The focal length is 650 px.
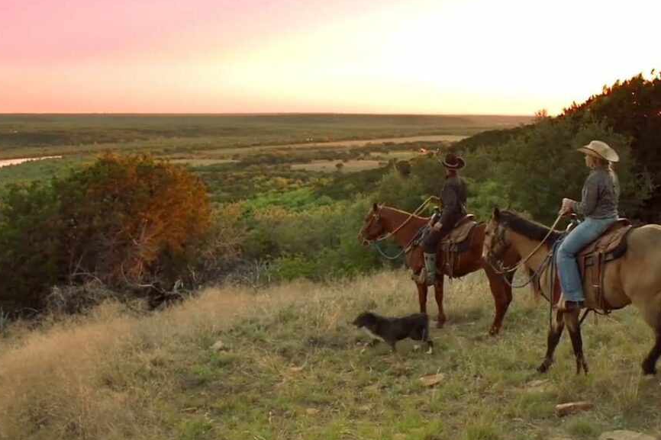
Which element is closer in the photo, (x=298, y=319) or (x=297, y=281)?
(x=298, y=319)

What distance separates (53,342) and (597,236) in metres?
8.34

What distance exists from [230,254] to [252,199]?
30588 millimetres

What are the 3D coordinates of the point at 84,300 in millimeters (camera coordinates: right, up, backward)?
(-7325, -2407, -19360)

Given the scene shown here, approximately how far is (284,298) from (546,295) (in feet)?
19.3

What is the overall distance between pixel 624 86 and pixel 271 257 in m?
15.3

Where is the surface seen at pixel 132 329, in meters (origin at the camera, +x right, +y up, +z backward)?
(-3.30, -1.83, -10.86)

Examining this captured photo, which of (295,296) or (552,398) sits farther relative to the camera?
(295,296)

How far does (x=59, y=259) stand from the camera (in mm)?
22801

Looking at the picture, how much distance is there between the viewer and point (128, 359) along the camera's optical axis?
29.3 ft

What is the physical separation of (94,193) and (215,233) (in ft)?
16.9

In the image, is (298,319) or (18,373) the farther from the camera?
(298,319)

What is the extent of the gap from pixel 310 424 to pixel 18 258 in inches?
746

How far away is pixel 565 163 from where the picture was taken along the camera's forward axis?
20.9 metres

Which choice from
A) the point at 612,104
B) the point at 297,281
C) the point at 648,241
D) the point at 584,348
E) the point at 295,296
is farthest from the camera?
the point at 612,104

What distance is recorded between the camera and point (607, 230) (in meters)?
6.82

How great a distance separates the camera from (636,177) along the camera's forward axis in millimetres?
22203

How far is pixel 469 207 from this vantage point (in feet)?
77.6

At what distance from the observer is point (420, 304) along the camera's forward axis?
33.7 feet

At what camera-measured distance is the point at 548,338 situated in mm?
7638

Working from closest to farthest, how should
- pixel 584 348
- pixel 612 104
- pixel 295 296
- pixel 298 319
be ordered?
1. pixel 584 348
2. pixel 298 319
3. pixel 295 296
4. pixel 612 104

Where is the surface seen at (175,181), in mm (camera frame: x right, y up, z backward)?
(-6289, 1546, -26231)

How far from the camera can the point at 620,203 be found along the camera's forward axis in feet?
70.5
